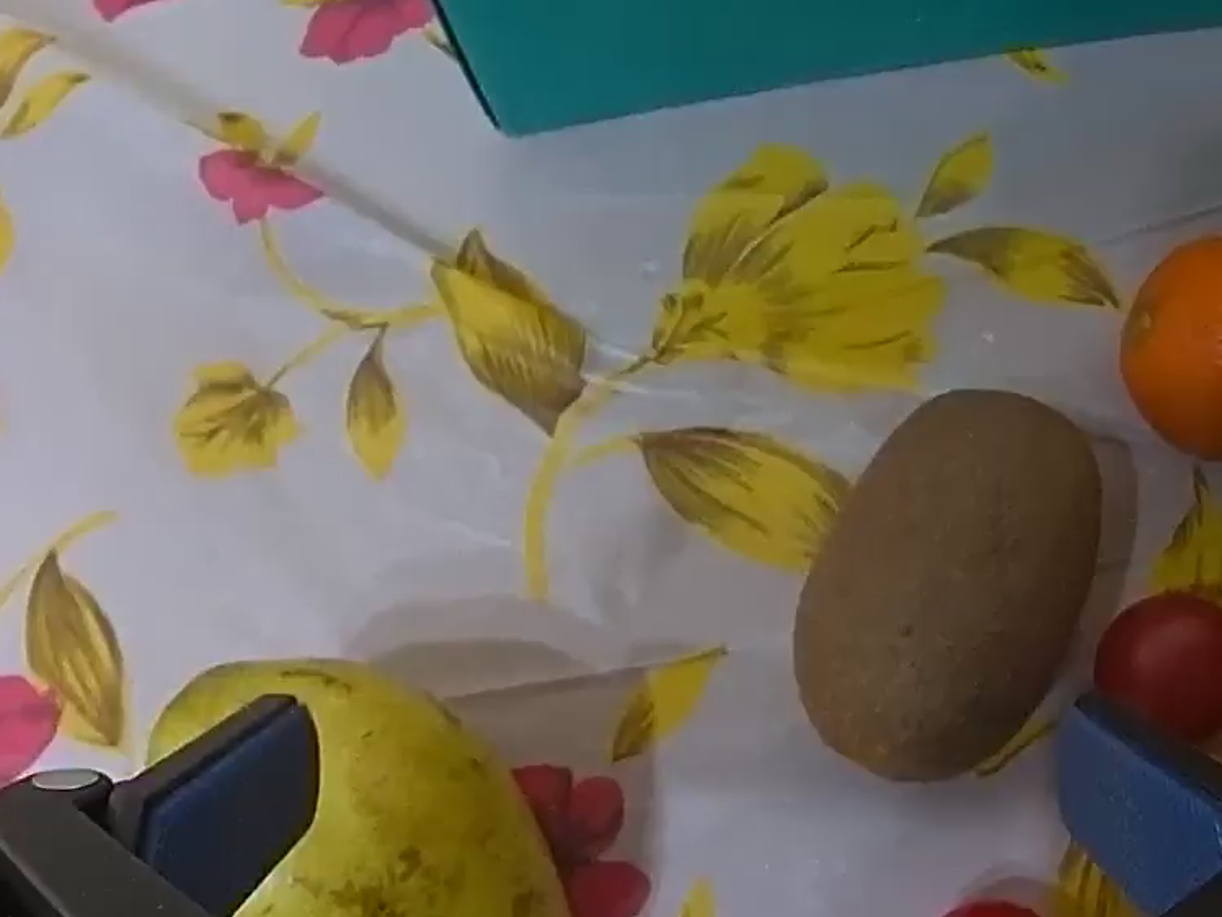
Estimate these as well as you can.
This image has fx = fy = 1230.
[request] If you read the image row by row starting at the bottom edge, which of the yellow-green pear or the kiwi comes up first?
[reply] the yellow-green pear
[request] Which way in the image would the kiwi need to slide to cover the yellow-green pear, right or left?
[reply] left
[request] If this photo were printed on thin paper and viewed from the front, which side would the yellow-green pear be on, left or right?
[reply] left
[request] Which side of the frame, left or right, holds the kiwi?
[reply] right
